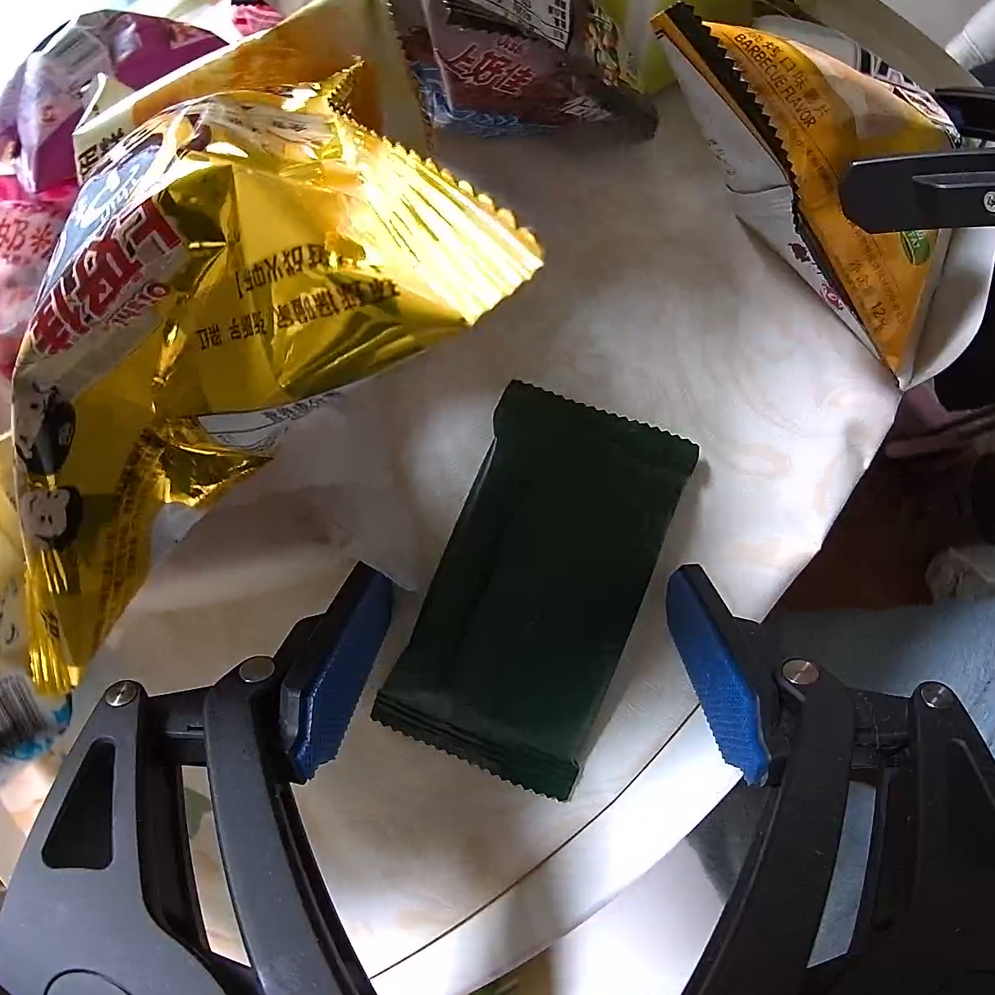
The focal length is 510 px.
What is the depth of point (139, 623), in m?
0.10
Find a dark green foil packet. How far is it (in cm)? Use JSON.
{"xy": [501, 676], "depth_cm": 9.4}
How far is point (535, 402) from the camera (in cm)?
11.2
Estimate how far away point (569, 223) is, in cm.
12.7
